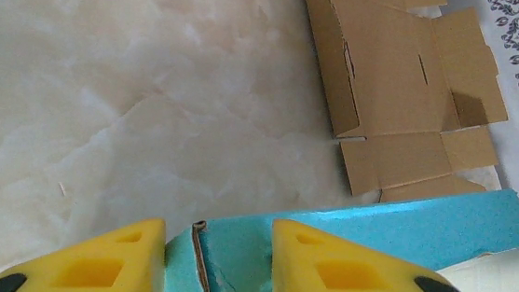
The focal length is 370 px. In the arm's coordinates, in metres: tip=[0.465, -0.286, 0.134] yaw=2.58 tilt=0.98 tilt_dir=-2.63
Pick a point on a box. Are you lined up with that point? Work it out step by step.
Box: pixel (409, 77)
Where the gripper would land, going straight down: (218, 238)
Offset right in the image ≈ 0.336 m
Offset up in the image ≈ 0.176 m
Image right, in the arm's axes = (cos(yaw), sin(yaw)) = (cos(2.58), sin(2.58)) = (-0.846, 0.533)
Image up, in the arm's axes = (-sin(yaw), cos(yaw)) = (-0.533, -0.846)
Move = offset right × image right + offset up × image up = 0.336 × (-0.846, 0.533) + 0.176 × (-0.533, -0.846) = (-0.378, 0.030) m
New position = tip + move = (0.465, -0.286) + (-0.378, 0.030) = (0.087, -0.256) m
Length of the move = √((-0.378)² + 0.030²) = 0.379 m
Lined up (within 0.02 m)? 0.379 ≥ 0.02, so no
